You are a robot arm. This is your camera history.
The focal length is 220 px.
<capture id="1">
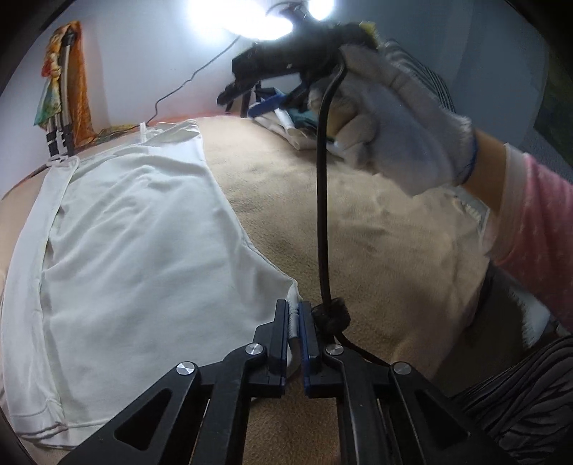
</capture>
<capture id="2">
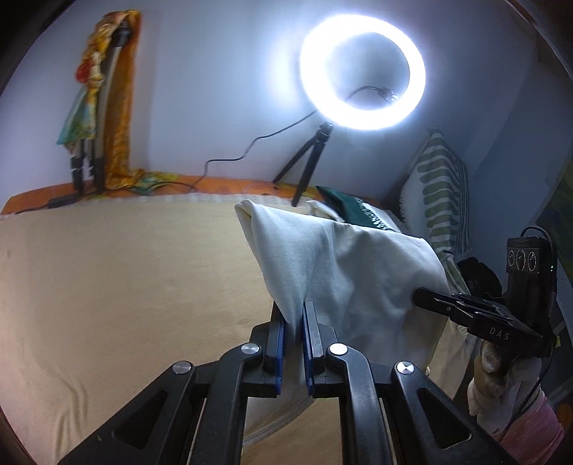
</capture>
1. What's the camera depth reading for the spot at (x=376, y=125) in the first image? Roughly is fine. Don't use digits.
One hundred thirty-seven millimetres
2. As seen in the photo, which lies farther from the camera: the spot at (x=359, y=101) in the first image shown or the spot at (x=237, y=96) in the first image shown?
The spot at (x=237, y=96) in the first image shown
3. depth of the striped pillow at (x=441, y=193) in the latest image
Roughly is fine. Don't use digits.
Six hundred fifty-five millimetres
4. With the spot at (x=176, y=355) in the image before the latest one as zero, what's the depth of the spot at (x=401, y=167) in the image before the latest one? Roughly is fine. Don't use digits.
Thirty-five millimetres
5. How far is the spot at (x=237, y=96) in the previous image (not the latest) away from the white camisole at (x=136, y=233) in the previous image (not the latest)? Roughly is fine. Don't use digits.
One hundred seventy-five millimetres
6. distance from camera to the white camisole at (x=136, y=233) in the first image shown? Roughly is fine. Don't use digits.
One hundred fifty-eight millimetres
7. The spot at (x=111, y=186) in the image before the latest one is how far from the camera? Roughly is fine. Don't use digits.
One hundred ninety-two millimetres
